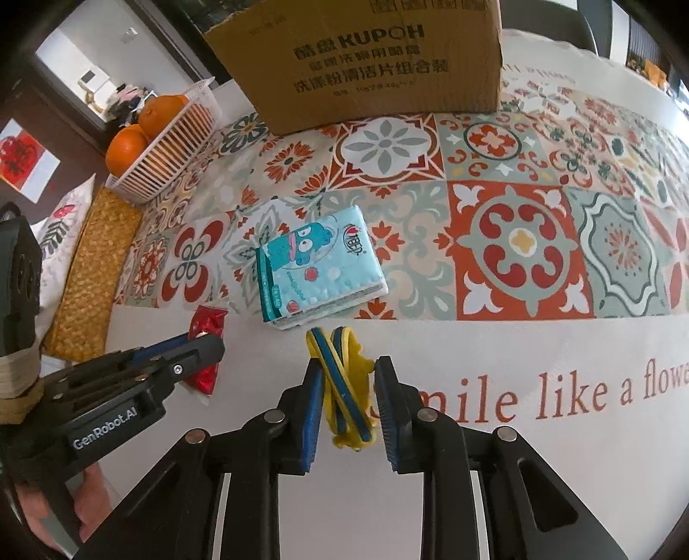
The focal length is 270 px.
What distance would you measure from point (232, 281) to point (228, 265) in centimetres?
1.8

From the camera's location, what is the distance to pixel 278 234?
0.195 m

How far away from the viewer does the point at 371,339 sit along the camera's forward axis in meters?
0.147

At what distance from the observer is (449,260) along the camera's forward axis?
14.8cm

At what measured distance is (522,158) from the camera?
15.3cm

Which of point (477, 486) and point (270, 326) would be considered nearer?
point (477, 486)

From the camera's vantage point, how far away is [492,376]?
0.120m

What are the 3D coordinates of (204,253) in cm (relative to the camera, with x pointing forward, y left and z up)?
(21.9, 13.4, 4.0)

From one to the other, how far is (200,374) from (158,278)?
17.3 cm

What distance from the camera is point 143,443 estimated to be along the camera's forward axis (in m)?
0.177

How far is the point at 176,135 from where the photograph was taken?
10.19 inches

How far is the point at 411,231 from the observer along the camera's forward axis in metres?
0.162

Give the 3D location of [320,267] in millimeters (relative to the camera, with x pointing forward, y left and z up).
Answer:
(140, 15, 15)

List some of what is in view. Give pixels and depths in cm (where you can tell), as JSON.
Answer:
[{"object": "tissue pack", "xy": [319, 267], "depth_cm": 14.0}, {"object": "yellow-and-blue band", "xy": [342, 384]}]

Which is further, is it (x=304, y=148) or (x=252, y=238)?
(x=304, y=148)

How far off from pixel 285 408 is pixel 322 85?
0.241 meters

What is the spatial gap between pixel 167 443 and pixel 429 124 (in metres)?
0.365
